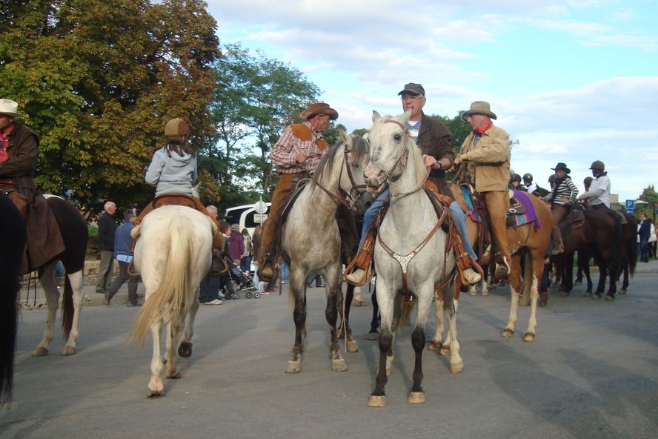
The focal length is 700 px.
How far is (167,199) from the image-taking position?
338 inches

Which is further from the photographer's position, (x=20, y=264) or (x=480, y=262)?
(x=480, y=262)

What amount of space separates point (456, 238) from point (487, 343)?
277cm

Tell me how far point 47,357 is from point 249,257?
53.6 feet

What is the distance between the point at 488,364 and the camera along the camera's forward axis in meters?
8.45

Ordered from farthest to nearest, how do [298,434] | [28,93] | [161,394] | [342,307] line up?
[28,93] → [342,307] → [161,394] → [298,434]

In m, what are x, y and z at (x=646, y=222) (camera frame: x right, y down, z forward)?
(16.64, 0.14, 37.33)

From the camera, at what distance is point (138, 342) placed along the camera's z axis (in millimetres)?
7093

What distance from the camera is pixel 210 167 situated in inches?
2048

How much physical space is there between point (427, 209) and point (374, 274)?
1010 millimetres

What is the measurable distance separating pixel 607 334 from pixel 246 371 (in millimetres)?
5712

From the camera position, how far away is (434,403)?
667 centimetres

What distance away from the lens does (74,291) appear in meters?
9.93

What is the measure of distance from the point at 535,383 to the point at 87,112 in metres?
26.3

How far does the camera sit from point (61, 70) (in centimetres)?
2670

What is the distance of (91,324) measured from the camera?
13.4 metres

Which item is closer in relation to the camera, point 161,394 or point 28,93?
point 161,394

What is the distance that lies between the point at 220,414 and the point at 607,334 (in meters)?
6.73

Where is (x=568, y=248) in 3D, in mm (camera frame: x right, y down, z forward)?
(5586, 683, 16551)

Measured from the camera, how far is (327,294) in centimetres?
860

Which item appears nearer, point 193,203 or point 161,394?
point 161,394

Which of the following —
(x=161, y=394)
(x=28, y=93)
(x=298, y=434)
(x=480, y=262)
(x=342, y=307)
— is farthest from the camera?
(x=28, y=93)

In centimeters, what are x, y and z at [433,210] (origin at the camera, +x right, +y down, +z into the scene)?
(111, -9, 749)
